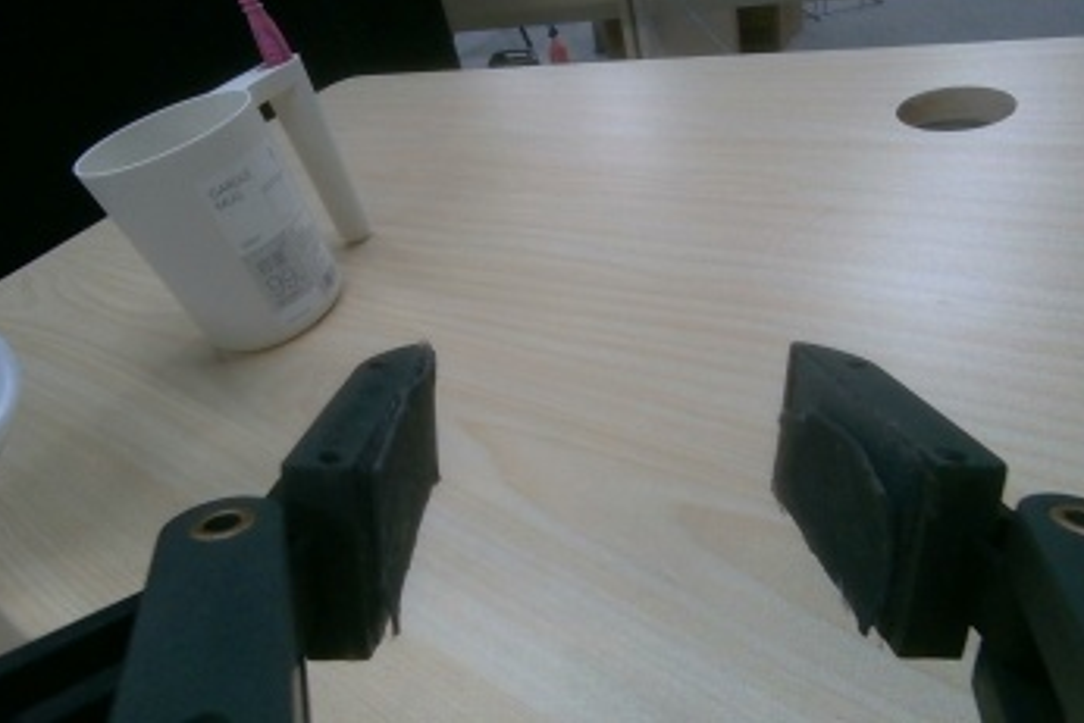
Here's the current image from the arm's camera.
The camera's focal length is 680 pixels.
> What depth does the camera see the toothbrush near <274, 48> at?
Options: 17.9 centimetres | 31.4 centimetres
31.4 centimetres
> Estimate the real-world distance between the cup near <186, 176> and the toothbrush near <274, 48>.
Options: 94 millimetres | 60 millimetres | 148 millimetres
94 millimetres
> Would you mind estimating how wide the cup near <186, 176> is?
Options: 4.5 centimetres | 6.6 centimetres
6.6 centimetres
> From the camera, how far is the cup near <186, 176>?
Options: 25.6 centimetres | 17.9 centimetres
25.6 centimetres
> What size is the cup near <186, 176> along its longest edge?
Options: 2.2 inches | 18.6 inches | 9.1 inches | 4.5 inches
4.5 inches
